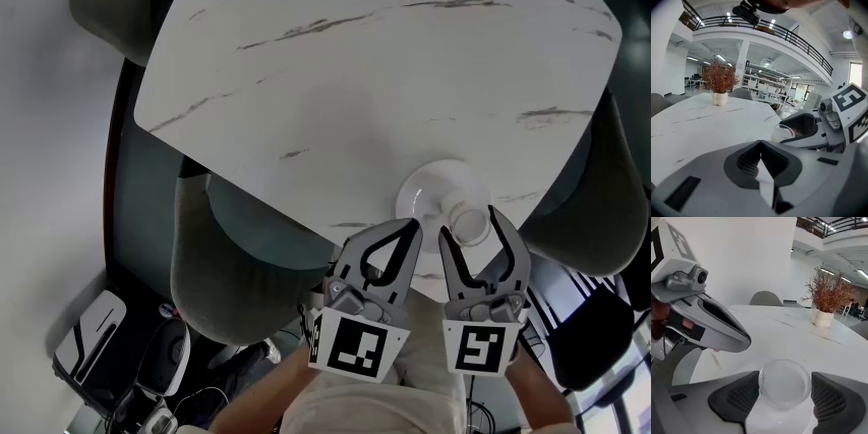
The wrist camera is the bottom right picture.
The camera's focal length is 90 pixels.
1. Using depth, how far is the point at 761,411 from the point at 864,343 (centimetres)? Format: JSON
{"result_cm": 52.1}
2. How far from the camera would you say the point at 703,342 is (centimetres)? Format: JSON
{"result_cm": 10.9}
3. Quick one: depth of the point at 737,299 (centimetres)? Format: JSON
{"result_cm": 131.9}
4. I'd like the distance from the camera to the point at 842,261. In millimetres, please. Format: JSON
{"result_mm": 2428}
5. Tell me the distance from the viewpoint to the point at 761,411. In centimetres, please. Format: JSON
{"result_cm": 12.3}
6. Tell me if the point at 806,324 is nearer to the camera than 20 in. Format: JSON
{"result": true}
